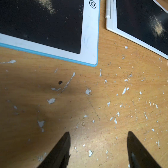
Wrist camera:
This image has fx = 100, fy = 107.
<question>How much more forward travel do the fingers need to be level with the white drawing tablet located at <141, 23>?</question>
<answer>7.8 in</answer>
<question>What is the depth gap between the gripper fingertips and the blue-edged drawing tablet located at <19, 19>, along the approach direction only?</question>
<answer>2.6 in</answer>
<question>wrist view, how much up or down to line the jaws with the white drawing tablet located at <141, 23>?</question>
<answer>3.6 in up</answer>
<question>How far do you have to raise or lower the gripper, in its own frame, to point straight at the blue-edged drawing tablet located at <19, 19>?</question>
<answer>3.7 in up</answer>
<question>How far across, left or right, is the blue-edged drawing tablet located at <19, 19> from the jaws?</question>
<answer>3.4 in to the left</answer>
